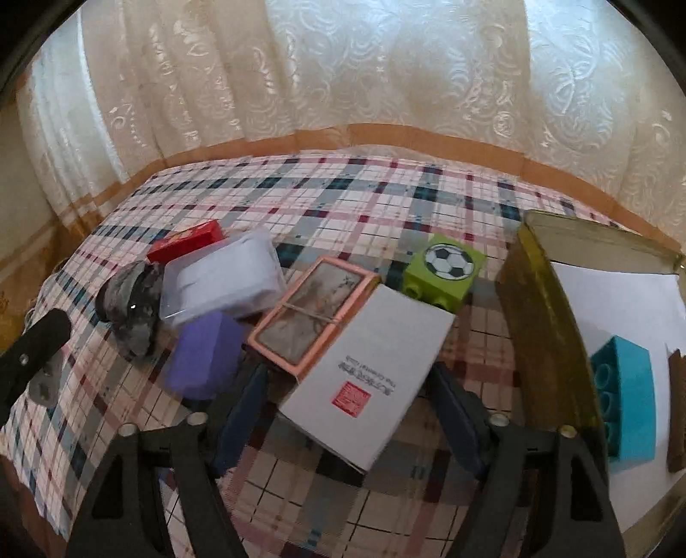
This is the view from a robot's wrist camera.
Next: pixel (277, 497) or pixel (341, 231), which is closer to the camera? pixel (277, 497)
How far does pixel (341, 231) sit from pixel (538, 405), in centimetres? roughly 17 cm
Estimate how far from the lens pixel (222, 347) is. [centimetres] roughly 11 cm
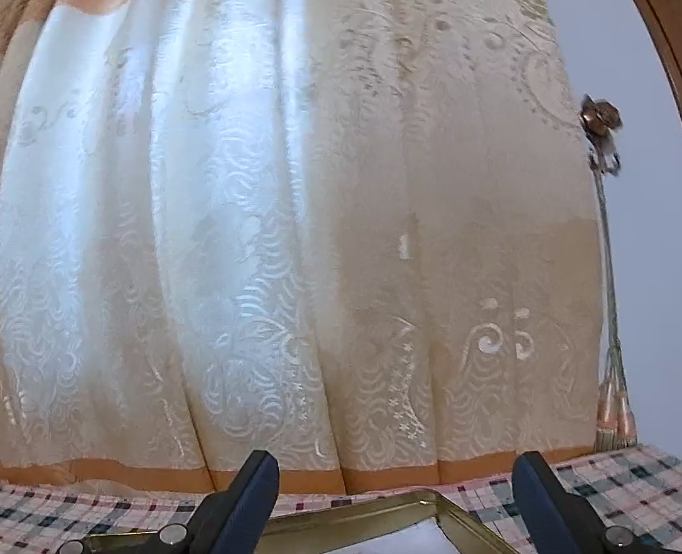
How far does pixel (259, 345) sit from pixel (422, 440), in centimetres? roughly 19 cm
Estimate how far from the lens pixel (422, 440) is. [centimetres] roughly 36 cm
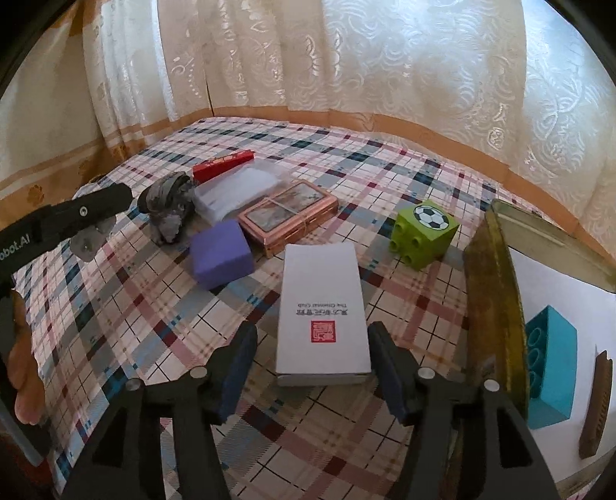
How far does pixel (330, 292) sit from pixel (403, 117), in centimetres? roughly 31 cm
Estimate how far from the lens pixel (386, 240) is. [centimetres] roughly 17 cm
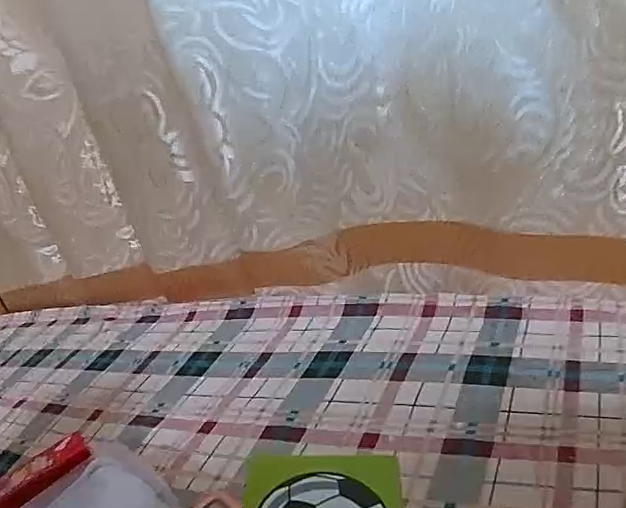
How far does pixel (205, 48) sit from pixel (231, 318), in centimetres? roughly 18 cm
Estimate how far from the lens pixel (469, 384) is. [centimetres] roughly 24 cm
